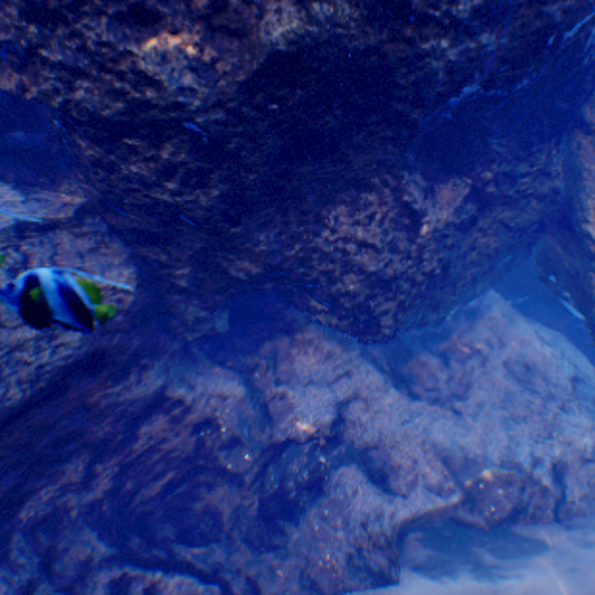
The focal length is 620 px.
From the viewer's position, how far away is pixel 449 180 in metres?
5.24

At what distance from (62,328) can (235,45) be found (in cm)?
226

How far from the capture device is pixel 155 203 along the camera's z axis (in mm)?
4187

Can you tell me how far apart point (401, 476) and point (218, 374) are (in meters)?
2.04

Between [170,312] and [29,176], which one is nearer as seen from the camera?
[29,176]

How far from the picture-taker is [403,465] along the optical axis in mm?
6451

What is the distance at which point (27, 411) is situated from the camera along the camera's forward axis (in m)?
4.49

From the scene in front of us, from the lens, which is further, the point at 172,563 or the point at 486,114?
the point at 172,563

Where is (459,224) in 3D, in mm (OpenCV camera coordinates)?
(1460, -675, 5432)

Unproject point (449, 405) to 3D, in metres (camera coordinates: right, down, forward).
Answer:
(1.69, 1.12, 7.02)

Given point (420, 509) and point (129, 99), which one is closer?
point (129, 99)

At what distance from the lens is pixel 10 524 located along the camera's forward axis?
485cm

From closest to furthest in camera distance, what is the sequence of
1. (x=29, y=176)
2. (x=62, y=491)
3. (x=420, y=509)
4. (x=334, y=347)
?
(x=29, y=176) → (x=62, y=491) → (x=420, y=509) → (x=334, y=347)

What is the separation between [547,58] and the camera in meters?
4.08

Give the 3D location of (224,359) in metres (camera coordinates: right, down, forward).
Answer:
(-0.72, 0.56, 6.55)

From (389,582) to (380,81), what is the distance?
166 inches

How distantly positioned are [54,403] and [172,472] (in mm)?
1567

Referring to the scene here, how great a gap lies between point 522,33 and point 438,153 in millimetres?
1529

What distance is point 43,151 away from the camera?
15.9 feet

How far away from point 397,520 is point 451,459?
0.95 metres

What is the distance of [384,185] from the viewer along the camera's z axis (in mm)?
4804

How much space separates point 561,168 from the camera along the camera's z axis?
5872mm

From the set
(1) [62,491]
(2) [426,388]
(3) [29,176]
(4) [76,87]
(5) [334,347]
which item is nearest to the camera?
(4) [76,87]
